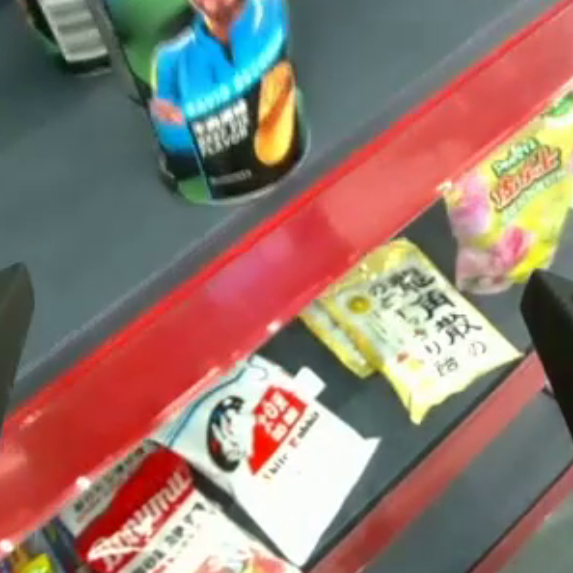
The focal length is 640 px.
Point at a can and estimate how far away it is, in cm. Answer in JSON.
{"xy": [193, 10], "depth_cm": 19.2}
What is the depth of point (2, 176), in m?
0.300
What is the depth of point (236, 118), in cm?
22.1
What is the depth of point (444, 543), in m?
0.941
